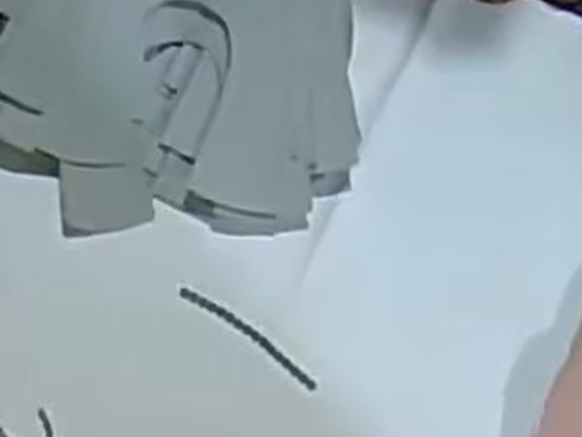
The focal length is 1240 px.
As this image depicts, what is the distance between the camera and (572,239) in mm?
697

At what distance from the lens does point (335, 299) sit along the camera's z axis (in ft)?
2.211

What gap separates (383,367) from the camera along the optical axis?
2.174 ft

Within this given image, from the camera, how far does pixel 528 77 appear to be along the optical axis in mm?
733

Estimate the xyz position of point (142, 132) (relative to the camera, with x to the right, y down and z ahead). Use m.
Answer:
(-0.083, -0.048, 0.692)

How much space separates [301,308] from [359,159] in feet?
0.301

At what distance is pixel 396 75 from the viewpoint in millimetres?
724

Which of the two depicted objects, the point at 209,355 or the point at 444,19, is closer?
the point at 209,355

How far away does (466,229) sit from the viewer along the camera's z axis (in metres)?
0.694

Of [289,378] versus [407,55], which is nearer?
[289,378]

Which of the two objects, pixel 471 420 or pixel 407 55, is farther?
pixel 407 55

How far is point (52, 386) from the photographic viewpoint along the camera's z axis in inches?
25.37

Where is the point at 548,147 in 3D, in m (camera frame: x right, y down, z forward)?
(0.145, -0.040, 0.717)

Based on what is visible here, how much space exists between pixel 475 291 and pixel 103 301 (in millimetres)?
200

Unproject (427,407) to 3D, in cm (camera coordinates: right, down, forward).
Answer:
(7.0, 9.7, 65.7)

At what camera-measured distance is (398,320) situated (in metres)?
0.672

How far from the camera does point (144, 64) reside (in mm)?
691

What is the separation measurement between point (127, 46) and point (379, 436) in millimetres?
252

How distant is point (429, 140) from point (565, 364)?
0.143m

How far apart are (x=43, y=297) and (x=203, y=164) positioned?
0.114 metres

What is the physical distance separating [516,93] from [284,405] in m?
0.229
